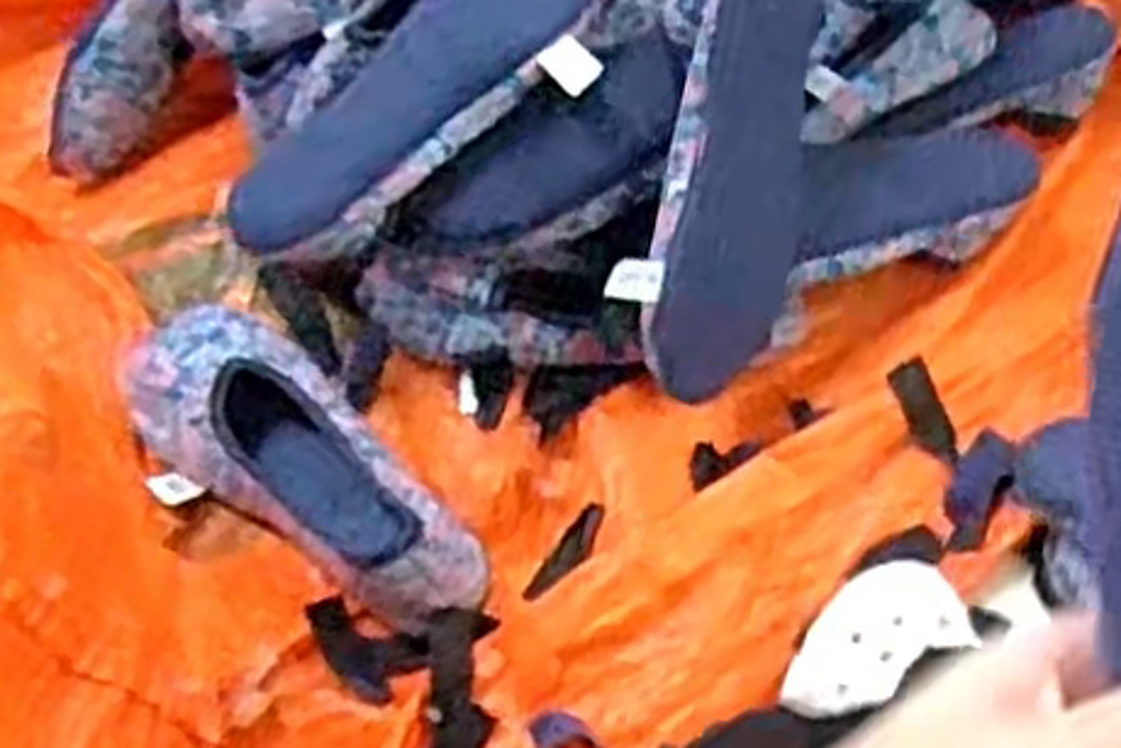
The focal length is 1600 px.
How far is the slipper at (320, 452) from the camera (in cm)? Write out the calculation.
Edge pixels: (141, 339), (483, 604)
Real span across the view ~ 24.1 cm
Apparent span = sqrt((483 - 141)**2 + (604 - 339)**2) = 433 px
Depth = focal length * real span / apparent span = 1600 * 24.1 / 433 = 89.1 cm
